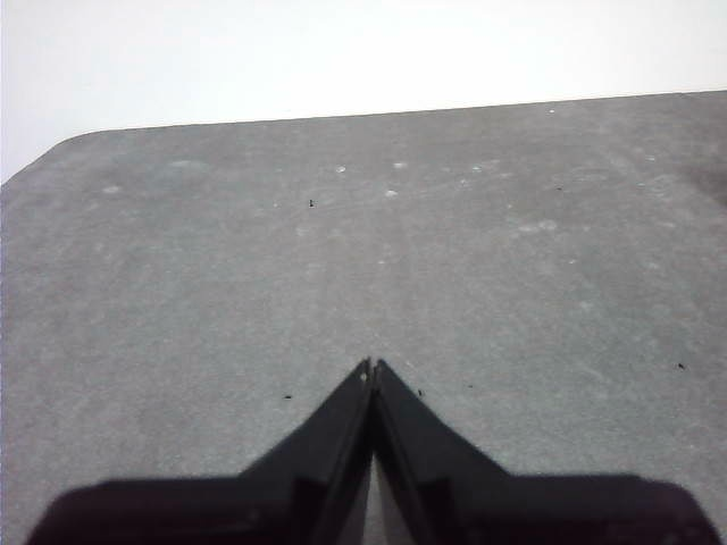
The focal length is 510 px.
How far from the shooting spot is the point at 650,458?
233mm

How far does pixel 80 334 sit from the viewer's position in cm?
32.4

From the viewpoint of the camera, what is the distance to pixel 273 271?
376mm

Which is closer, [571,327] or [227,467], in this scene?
[227,467]

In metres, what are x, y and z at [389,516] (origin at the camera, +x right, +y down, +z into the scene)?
(0.003, 0.049, 0.104)

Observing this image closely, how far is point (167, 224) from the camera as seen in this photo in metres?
0.45

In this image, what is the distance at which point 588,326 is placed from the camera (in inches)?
12.24

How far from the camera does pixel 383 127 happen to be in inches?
25.71

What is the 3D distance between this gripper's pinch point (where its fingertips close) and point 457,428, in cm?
13.4

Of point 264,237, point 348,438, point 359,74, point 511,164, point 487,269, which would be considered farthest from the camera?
point 359,74

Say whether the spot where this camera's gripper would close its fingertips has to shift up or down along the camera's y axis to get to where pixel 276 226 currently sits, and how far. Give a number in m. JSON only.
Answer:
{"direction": "up", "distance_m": 0.067}

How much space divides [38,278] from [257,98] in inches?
15.39

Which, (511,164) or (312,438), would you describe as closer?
(312,438)

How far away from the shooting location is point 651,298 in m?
0.33

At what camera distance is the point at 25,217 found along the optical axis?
47.5cm

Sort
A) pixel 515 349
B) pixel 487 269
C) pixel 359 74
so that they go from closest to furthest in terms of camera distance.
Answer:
1. pixel 515 349
2. pixel 487 269
3. pixel 359 74

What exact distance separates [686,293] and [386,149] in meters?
0.35

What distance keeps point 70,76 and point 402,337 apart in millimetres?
600

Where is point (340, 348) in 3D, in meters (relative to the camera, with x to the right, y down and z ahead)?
(-0.019, 0.044, 0.304)

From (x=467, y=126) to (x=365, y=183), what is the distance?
0.667 feet

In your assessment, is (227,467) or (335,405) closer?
(335,405)

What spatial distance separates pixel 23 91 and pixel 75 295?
0.45m

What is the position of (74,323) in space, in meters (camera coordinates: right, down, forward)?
(-0.192, 0.032, 0.335)

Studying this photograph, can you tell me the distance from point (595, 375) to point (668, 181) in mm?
288

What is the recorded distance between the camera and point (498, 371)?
282mm

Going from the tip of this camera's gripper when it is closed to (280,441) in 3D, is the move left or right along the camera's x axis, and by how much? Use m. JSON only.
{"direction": "left", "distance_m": 0.044}

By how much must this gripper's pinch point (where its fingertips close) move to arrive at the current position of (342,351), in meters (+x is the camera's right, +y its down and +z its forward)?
(-0.017, 0.019, 0.168)
